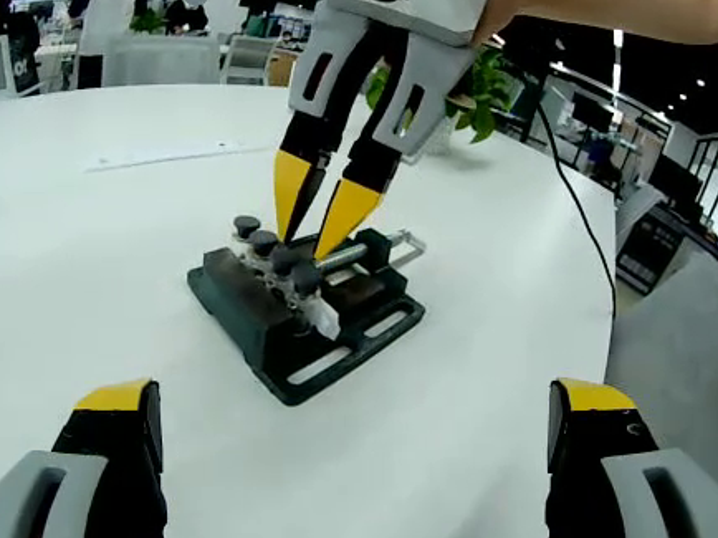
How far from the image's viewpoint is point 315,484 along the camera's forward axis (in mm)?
159

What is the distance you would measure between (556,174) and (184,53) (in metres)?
1.517

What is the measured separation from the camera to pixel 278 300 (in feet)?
0.674

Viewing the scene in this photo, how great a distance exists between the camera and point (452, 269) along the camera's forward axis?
0.377 m

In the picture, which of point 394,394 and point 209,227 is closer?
point 394,394

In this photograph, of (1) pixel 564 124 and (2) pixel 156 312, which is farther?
(1) pixel 564 124

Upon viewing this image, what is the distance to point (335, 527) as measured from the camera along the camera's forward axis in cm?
14.1

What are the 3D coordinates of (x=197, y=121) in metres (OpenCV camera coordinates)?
(-0.315, -0.281, 0.584)

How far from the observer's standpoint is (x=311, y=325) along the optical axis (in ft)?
0.696

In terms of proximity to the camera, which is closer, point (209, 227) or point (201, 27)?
point (209, 227)

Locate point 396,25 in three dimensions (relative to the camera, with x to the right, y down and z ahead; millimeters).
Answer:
(19, -114, 136)

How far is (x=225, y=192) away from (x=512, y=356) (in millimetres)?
351

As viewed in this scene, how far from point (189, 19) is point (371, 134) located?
14.534 feet

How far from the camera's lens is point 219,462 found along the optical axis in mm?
152

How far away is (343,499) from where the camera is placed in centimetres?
15.5

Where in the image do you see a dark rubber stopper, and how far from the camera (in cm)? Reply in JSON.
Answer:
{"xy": [265, 244], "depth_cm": 21.4}

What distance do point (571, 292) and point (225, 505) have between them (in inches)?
17.77

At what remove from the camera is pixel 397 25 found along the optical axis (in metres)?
0.135
